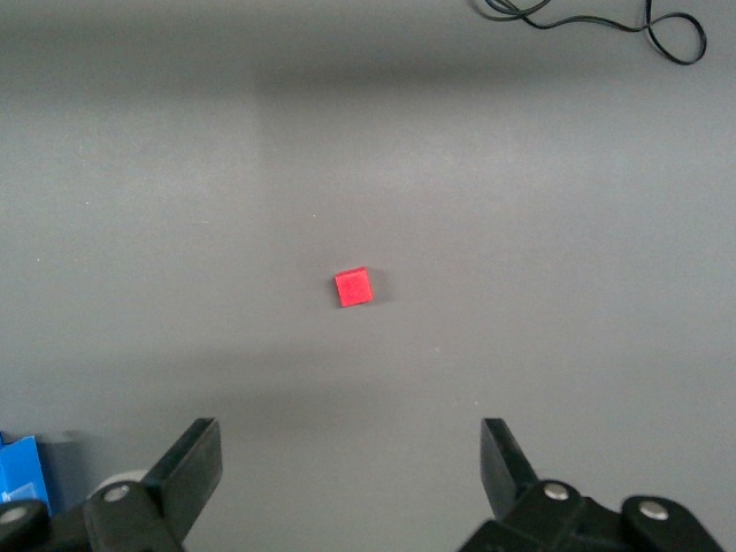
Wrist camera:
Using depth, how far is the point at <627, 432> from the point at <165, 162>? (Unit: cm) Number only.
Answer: 67.2
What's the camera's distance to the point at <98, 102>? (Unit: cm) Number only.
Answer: 51.3
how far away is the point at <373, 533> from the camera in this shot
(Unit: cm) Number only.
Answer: 58.5
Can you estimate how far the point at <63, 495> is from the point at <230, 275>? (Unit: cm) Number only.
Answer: 36.4
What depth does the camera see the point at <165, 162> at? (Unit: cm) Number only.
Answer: 52.2
